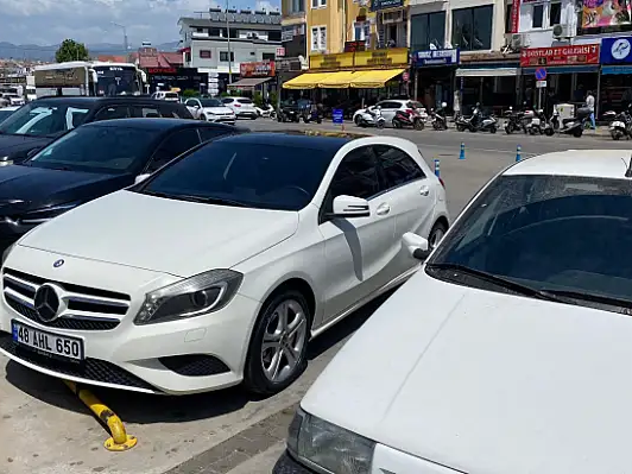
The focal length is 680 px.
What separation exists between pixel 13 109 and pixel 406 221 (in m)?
9.18

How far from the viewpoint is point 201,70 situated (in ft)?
261

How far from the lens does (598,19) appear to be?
32214mm

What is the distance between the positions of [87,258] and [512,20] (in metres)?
36.0

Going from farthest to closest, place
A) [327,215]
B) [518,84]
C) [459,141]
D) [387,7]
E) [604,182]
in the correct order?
[387,7], [518,84], [459,141], [327,215], [604,182]

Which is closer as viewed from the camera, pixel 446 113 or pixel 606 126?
pixel 606 126

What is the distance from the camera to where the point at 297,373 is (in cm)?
446

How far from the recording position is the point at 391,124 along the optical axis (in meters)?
34.1

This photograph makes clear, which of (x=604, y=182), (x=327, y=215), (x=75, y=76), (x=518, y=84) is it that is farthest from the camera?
(x=518, y=84)

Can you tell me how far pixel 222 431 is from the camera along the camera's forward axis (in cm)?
389

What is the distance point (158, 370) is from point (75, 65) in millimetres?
30012

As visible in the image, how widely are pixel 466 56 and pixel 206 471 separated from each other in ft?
124

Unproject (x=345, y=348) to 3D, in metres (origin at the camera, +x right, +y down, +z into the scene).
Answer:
(0.12, 0.44, 2.71)

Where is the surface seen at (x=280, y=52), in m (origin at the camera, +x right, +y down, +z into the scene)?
(-2.93, -15.46, 57.19)

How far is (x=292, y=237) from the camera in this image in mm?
4316

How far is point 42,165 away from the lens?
682cm

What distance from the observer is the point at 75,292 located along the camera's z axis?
12.5 ft

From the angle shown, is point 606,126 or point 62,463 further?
point 606,126

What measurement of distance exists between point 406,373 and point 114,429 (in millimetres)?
1993

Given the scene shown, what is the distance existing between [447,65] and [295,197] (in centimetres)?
3723

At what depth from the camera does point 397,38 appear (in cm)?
4528

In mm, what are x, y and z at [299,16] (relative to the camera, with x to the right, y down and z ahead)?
(-1297, -17973, 55379)

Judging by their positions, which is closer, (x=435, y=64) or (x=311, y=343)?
(x=311, y=343)
